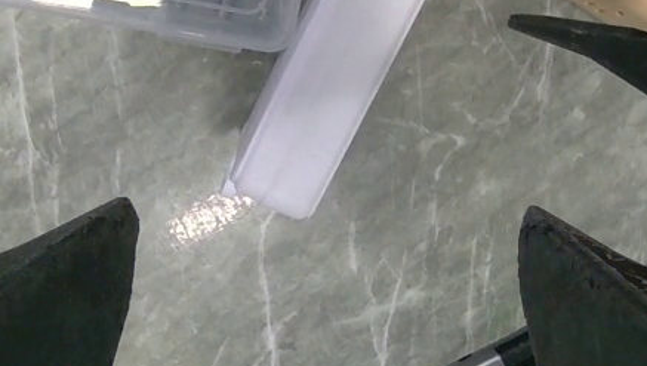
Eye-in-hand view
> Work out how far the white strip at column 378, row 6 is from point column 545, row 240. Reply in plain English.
In the real scene, the white strip at column 378, row 6 and point column 545, row 240 are separated by 0.104 m, point to point.
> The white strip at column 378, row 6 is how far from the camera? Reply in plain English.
Measured from the camera, the white strip at column 378, row 6 is 0.201 m away.
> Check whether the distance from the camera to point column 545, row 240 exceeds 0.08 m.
yes
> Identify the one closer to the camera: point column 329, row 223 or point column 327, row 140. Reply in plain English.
Of point column 329, row 223 and point column 327, row 140, the one in front from the camera's view is point column 327, row 140.
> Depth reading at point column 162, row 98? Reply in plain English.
Looking through the camera, point column 162, row 98 is about 0.278 m away.
